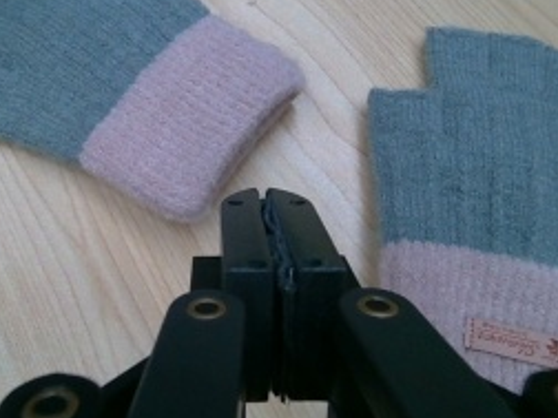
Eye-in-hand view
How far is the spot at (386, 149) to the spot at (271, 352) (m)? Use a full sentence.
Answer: The actual distance between the spot at (386, 149) and the spot at (271, 352) is close to 0.125 m.
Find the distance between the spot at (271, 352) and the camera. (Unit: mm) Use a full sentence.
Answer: The camera is separated from the spot at (271, 352) by 78 mm.
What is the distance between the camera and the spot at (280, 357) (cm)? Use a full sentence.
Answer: Looking through the camera, the spot at (280, 357) is about 8.0 cm away.
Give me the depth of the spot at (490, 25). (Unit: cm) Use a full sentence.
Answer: From where the picture was taken, the spot at (490, 25) is about 22.5 cm away.
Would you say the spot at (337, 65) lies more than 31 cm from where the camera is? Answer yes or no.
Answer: no
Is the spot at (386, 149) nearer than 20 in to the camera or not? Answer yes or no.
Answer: yes
